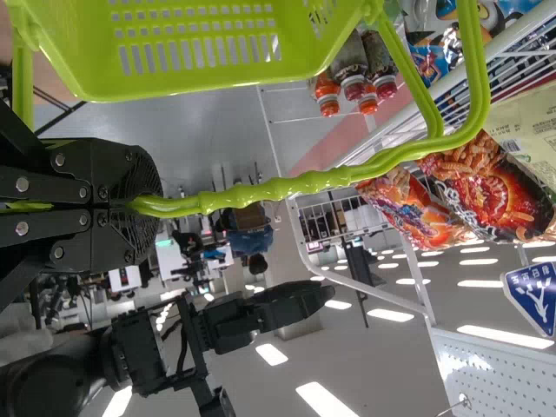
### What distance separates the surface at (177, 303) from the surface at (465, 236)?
roughly 0.504 m

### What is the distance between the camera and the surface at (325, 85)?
roughly 0.656 m

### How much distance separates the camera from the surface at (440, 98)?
roughly 0.519 m

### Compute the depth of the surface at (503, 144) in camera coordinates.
roughly 0.390 m

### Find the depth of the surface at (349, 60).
roughly 0.613 m

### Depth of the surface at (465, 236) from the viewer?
roughly 0.611 m

